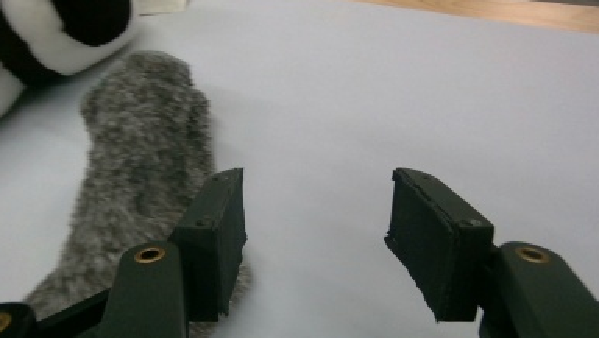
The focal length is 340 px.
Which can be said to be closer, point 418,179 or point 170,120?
point 418,179

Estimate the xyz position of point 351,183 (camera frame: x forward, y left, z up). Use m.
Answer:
(0.193, -0.029, -0.008)

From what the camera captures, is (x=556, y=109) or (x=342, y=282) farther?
(x=556, y=109)

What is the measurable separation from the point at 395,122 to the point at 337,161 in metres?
0.05

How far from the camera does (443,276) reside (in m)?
0.07

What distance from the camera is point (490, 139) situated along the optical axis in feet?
0.65

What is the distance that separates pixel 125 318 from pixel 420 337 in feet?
0.43

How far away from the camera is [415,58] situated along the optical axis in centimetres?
24.8

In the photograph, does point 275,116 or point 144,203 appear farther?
point 275,116

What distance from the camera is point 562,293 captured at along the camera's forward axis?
0.06 m

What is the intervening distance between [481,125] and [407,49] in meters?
0.09

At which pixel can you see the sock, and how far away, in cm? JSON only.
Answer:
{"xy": [141, 181], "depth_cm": 15.6}

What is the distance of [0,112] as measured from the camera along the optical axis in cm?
25.0

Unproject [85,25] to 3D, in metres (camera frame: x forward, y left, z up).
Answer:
(0.246, 0.158, 0.106)

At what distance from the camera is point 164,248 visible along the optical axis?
0.07 metres

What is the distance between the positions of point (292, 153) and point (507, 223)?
4.76 inches

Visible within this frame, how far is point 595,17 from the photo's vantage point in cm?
27.0

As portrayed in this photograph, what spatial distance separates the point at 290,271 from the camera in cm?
16.8
